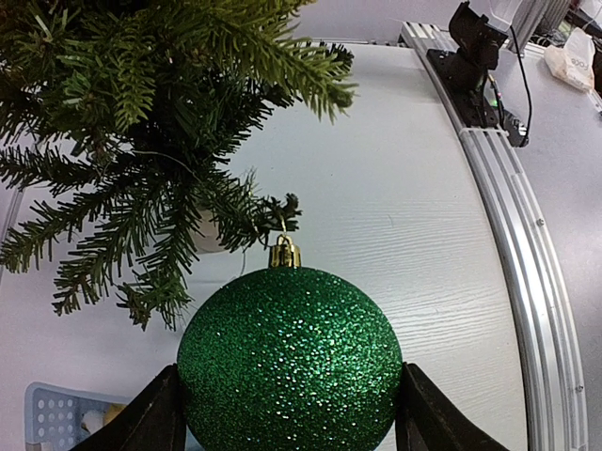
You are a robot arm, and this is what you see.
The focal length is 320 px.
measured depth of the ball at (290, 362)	7.4 cm
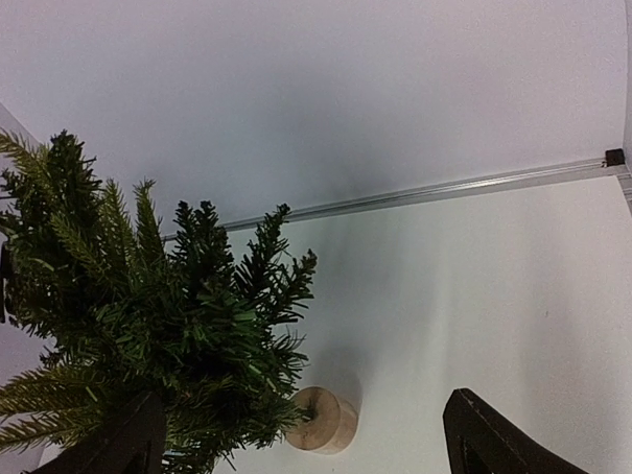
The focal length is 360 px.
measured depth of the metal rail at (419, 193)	56.5 cm
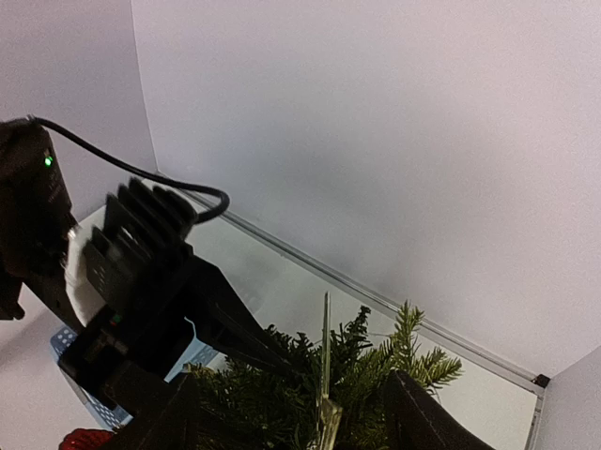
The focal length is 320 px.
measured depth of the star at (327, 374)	15.8 cm
